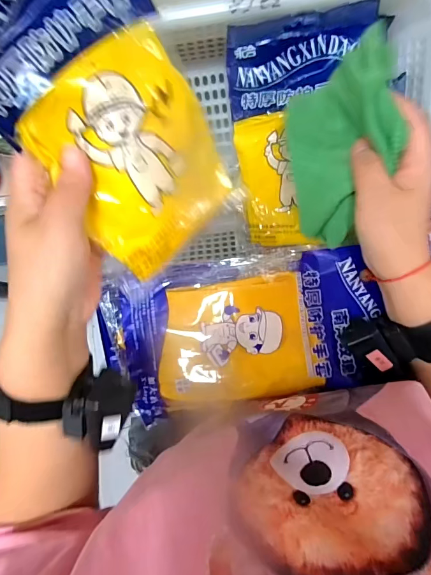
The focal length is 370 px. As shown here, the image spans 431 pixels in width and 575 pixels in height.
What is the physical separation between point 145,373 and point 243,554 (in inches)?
8.57

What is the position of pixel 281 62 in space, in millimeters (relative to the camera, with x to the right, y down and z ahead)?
(64, -219, 361)

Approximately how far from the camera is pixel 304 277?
368mm

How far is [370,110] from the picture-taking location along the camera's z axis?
277mm

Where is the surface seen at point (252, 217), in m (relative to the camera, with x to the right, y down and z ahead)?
(0.043, -0.081, 0.429)

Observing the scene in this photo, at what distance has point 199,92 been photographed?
37.3 centimetres

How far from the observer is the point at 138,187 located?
254 millimetres

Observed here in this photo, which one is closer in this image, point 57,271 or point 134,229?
point 57,271

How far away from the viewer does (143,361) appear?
0.38 m

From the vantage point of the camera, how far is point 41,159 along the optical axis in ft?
0.75

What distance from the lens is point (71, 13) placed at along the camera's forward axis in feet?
0.68

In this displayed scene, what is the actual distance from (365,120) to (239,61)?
0.498ft

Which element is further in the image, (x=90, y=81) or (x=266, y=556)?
(x=90, y=81)

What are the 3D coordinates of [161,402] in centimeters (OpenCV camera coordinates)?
(-5.6, 11.9, 38.6)

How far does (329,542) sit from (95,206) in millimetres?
242

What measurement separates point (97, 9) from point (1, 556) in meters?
0.35

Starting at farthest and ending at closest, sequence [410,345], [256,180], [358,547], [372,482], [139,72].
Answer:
[256,180] → [410,345] → [139,72] → [372,482] → [358,547]

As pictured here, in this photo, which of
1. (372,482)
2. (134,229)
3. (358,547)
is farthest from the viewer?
(134,229)

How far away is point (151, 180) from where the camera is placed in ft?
0.85

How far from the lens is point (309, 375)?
365 millimetres

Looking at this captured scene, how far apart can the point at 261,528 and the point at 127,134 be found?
0.24 meters

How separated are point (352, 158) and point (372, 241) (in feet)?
0.23

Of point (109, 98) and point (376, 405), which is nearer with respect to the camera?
point (109, 98)
